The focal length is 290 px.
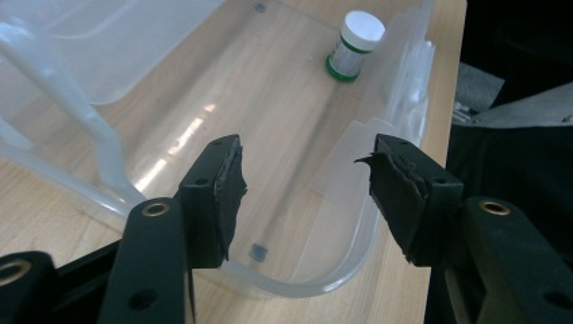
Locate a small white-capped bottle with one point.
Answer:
[352, 45]

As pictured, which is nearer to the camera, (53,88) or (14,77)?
(53,88)

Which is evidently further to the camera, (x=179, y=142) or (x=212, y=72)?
(x=212, y=72)

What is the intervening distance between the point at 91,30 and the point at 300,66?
0.202m

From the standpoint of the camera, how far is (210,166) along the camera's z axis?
86 millimetres

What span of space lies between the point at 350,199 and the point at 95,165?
197 millimetres

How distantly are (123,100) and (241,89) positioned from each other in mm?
100

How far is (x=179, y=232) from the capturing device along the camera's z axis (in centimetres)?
6.5

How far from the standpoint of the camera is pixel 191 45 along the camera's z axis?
288 millimetres

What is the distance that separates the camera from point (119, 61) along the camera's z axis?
260mm

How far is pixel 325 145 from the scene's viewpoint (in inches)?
10.41

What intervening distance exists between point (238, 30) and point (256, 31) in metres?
0.019

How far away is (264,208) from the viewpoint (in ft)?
0.731

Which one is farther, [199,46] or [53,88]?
[199,46]

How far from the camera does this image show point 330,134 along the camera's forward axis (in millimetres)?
272

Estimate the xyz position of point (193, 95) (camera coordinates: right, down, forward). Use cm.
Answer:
(-8.1, -5.9, 25.9)

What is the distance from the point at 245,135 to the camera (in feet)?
0.821

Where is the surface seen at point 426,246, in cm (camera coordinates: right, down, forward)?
(3.9, 2.3, 8.0)
